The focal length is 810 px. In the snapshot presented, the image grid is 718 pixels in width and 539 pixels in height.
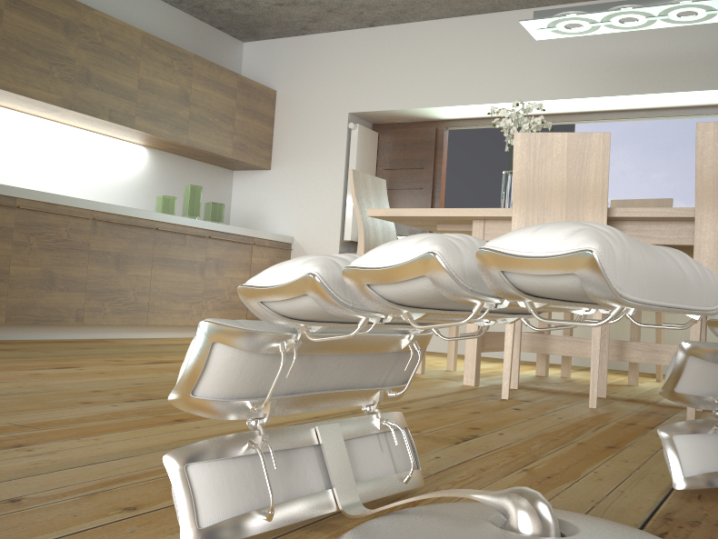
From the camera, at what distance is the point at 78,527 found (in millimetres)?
1116

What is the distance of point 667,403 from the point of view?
3317 mm

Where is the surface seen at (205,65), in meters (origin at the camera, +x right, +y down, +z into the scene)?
(-1.11, -1.48, 5.83)

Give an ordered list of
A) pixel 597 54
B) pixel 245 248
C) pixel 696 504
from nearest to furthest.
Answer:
1. pixel 696 504
2. pixel 597 54
3. pixel 245 248

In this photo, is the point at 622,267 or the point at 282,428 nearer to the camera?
the point at 622,267

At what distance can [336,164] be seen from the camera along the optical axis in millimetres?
6285

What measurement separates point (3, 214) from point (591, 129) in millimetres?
3929

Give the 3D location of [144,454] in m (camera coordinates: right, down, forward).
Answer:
(-0.43, 0.37, 1.62)

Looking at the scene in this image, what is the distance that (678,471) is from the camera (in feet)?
5.13

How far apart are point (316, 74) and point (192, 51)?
38.9 inches

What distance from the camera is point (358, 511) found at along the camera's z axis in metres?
1.20

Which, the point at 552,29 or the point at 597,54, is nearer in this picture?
the point at 552,29

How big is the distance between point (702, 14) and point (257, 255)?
11.5 feet

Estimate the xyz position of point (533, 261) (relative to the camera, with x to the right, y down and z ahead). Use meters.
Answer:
(0.17, -0.01, 0.76)

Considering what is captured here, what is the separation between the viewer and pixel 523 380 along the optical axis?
3.93 meters

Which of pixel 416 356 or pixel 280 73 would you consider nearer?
pixel 416 356

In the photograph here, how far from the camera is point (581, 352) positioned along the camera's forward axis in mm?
3712

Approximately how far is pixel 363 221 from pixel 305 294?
3238mm

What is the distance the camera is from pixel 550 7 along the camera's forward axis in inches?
218

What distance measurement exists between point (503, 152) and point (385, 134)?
39.1 inches

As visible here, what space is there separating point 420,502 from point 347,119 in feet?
16.8

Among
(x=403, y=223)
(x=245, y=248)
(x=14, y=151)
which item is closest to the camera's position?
(x=403, y=223)

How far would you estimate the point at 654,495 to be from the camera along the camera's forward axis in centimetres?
156
